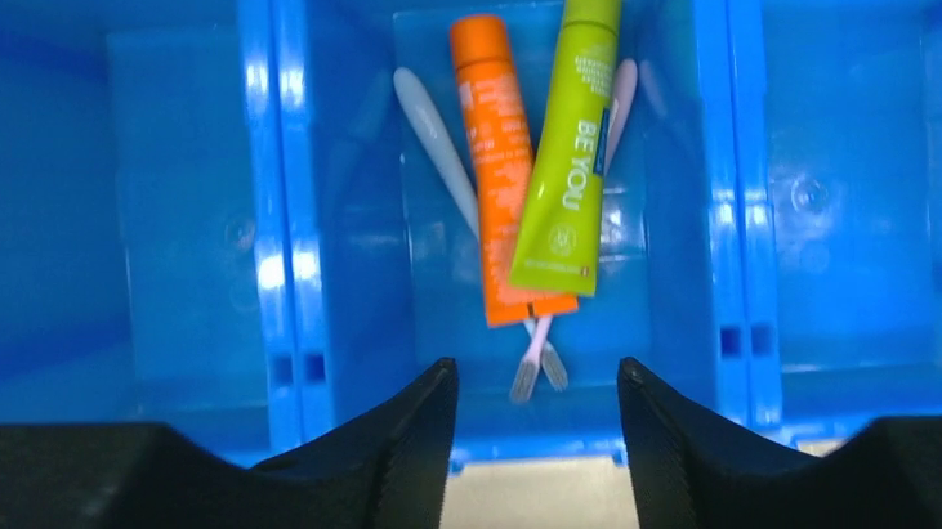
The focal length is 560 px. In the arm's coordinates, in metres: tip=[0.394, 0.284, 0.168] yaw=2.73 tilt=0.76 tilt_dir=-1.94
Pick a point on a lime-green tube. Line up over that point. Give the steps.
Lime-green tube: at (554, 265)
Where the gripper would land: (549, 305)
Error right in the image ≈ 0.002 m
Error up in the image ≈ 0.020 m
Image right, in the arm's axes = (cos(yaw), sin(yaw)) = (cos(2.73), sin(2.73)) = (-0.916, 0.400)
Image up, in the arm's axes = (-sin(yaw), cos(yaw)) = (-0.400, -0.916)
Move = error right × image right + error up × image up = 0.002 × (-0.916, 0.400) + 0.020 × (-0.400, -0.916) = (-0.010, -0.018) m
Goal = tip + move = (0.394, 0.284) + (-0.010, -0.018) = (0.384, 0.266) m
Length of the move = √((-0.010)² + (-0.018)²) = 0.021 m
Already lined up (within 0.02 m)? 0.021 ≥ 0.02, so no
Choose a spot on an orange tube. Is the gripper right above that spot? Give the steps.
Orange tube: at (498, 133)
Where the gripper would land: (549, 305)
Error right in the image ≈ -0.025 m
Error up in the image ≈ 0.084 m
Image right, in the arm's axes = (cos(yaw), sin(yaw)) = (cos(2.73), sin(2.73)) = (-0.916, 0.400)
Image up, in the arm's axes = (-sin(yaw), cos(yaw)) = (-0.400, -0.916)
Move = error right × image right + error up × image up = -0.025 × (-0.916, 0.400) + 0.084 × (-0.400, -0.916) = (-0.011, -0.087) m
Goal = tip + move = (0.394, 0.284) + (-0.011, -0.087) = (0.383, 0.197) m
Length of the move = √((-0.011)² + (-0.087)²) = 0.088 m
Lined up (within 0.02 m)? 0.088 ≥ 0.02, so no
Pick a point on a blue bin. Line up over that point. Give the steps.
Blue bin: at (141, 335)
Where the gripper would land: (549, 305)
Error right in the image ≈ -0.221 m
Error up in the image ≈ -0.017 m
Image right, in the arm's axes = (cos(yaw), sin(yaw)) = (cos(2.73), sin(2.73)) = (-0.916, 0.400)
Image up, in the arm's axes = (-sin(yaw), cos(yaw)) = (-0.400, -0.916)
Move = error right × image right + error up × image up = -0.221 × (-0.916, 0.400) + (-0.017) × (-0.400, -0.916) = (0.209, -0.073) m
Goal = tip + move = (0.394, 0.284) + (0.209, -0.073) = (0.603, 0.211) m
Length of the move = √(0.209² + (-0.073)²) = 0.221 m
Already lined up (within 0.02 m)? 0.221 ≥ 0.02, so no
